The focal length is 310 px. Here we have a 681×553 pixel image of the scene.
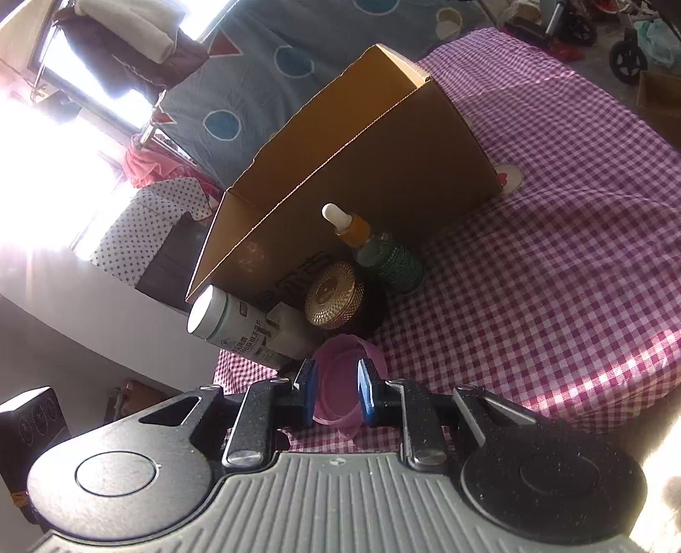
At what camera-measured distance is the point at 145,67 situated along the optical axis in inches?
30.44

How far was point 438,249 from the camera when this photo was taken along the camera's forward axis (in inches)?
9.41

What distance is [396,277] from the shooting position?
0.223 m

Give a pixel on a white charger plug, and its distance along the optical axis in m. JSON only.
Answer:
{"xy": [285, 328], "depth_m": 0.263}

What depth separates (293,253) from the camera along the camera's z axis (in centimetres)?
25.9

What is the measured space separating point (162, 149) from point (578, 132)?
6.759 feet

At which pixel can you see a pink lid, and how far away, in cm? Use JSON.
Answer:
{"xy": [341, 353], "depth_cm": 25.0}

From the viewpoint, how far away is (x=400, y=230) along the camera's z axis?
0.799ft

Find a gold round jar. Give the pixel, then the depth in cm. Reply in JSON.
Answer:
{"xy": [334, 294], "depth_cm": 23.6}

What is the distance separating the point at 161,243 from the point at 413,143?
3.973 ft

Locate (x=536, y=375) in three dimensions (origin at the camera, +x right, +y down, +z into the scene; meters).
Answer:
(0.107, 0.046, 0.144)

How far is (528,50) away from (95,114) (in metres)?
2.468

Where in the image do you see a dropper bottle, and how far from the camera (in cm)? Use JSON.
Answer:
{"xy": [383, 251], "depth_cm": 21.0}

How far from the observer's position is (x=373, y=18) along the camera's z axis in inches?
40.10

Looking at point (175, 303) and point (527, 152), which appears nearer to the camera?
point (527, 152)

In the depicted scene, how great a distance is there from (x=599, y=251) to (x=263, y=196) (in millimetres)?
418

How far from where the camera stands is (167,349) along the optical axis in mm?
962

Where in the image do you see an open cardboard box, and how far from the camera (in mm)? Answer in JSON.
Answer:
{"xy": [383, 170], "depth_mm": 201}

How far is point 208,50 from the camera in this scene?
1123 millimetres

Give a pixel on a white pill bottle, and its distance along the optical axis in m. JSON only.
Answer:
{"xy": [226, 319], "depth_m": 0.264}

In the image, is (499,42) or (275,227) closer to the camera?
(275,227)

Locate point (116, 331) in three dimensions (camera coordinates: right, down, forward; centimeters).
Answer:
(-71.0, 13.2, 83.4)

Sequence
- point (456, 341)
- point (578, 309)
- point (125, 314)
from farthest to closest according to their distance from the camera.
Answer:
point (125, 314), point (456, 341), point (578, 309)
